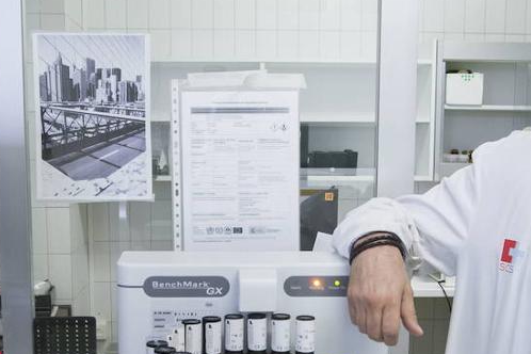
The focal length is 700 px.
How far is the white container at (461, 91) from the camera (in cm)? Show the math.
Opposite edges: (444, 89), (484, 89)
Real span: about 24.1 cm
Span in pixels = 484 - 444 = 40 px
Distance from the camera = focal length * real span / span in pixels = 700 * 24.1 / 40 = 421.8 cm
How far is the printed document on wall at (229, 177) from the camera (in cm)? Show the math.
Opposite edges: (239, 87), (239, 251)
Real span: about 33.7 cm
Span in pixels = 251 - 87 = 164 px
Distance from the camera = focal length * real span / span in pixels = 700 * 33.7 / 164 = 143.8 cm
